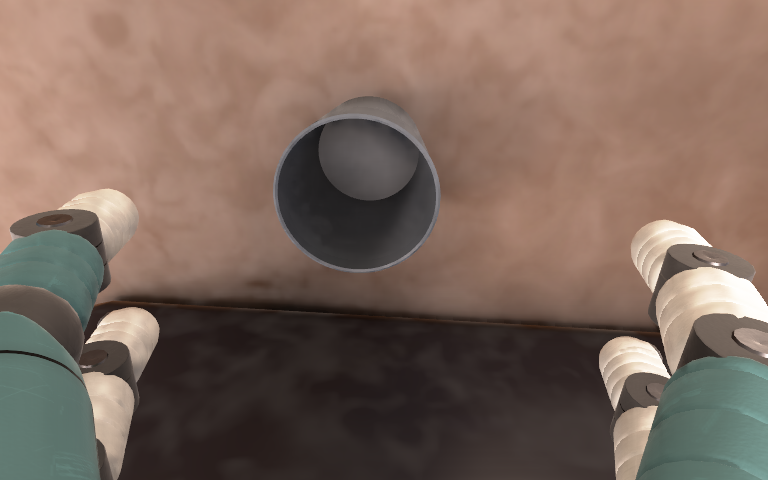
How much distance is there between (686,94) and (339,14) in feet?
0.687

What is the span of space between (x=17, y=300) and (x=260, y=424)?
0.608 feet

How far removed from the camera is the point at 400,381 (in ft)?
0.894

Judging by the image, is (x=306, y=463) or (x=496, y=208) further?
(x=496, y=208)

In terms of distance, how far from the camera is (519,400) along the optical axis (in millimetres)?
263

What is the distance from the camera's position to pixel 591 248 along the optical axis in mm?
325

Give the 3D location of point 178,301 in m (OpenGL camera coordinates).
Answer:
(-0.153, -0.046, -0.354)

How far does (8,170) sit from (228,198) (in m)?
0.147

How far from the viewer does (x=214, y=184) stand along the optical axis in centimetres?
31.6

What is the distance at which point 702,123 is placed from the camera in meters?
0.289

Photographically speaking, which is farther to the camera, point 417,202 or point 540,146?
point 540,146

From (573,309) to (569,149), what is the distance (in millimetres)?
119

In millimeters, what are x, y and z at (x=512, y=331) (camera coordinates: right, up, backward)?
(87, -62, -323)

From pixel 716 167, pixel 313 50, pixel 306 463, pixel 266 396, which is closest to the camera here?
pixel 306 463

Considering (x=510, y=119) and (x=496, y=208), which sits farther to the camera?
(x=496, y=208)

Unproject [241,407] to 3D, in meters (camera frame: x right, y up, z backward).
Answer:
(-0.074, -0.088, -0.249)

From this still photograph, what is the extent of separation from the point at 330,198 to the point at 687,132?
0.728ft

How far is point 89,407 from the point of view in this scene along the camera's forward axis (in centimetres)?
6.4

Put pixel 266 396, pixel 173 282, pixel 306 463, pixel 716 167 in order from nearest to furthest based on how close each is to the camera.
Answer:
1. pixel 306 463
2. pixel 266 396
3. pixel 716 167
4. pixel 173 282

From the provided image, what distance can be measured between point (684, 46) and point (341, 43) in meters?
0.197

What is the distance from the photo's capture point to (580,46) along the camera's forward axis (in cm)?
27.4

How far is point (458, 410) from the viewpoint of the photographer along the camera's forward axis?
0.833ft

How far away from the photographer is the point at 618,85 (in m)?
0.282
